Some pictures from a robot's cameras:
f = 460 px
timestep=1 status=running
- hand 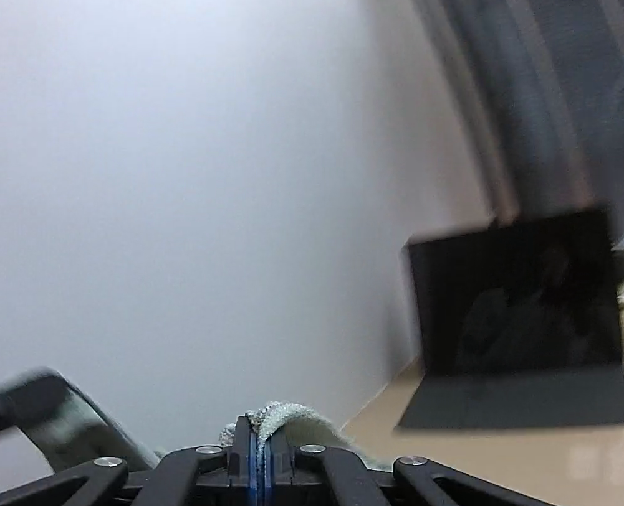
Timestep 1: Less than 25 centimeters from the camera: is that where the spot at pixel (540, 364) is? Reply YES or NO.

NO

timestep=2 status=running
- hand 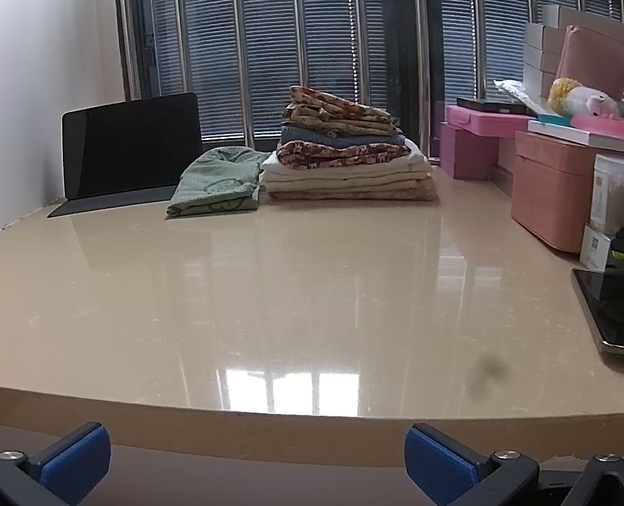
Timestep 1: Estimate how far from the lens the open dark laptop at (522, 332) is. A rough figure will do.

56 centimeters from the camera.

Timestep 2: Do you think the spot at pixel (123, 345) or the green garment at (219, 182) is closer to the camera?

That's the spot at pixel (123, 345).

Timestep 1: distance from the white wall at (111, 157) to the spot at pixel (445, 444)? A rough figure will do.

About 46 centimeters, straight-line.

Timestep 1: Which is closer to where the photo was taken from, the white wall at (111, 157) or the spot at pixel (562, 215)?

the white wall at (111, 157)

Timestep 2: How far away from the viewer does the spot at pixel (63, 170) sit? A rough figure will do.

93 centimeters from the camera.

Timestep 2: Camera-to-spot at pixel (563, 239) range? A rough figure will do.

Approximately 50 centimeters.

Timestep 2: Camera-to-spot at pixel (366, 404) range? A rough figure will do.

It's roughly 28 centimeters from the lens.

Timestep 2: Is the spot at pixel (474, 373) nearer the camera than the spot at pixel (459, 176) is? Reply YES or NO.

YES

